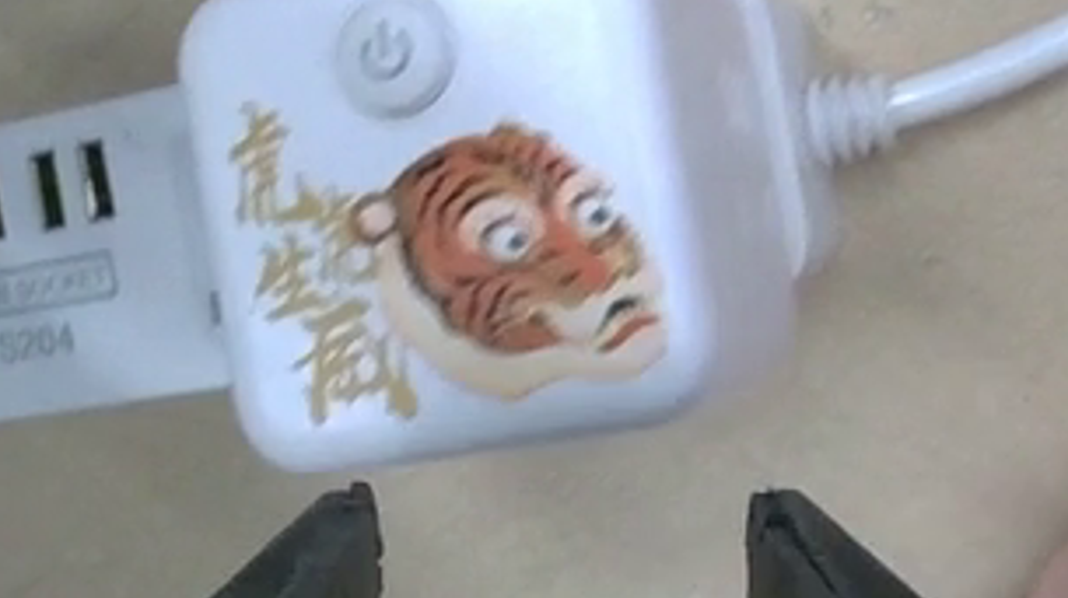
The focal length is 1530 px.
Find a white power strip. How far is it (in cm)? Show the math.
Position in the image: (36, 229)
Opposite edges: (19, 120), (69, 410)
Size in the image = √((69 - 19)² + (410 - 120)²) = 294 px
Real size ≈ 4.8 cm
Distance = focal length · real size / size in the image = 1530 · 4.8 / 294 = 25.0 cm
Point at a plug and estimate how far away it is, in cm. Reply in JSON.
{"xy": [477, 239], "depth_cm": 16.1}
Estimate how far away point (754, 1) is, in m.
0.210
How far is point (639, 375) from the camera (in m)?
0.158
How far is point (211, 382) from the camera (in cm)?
24.2
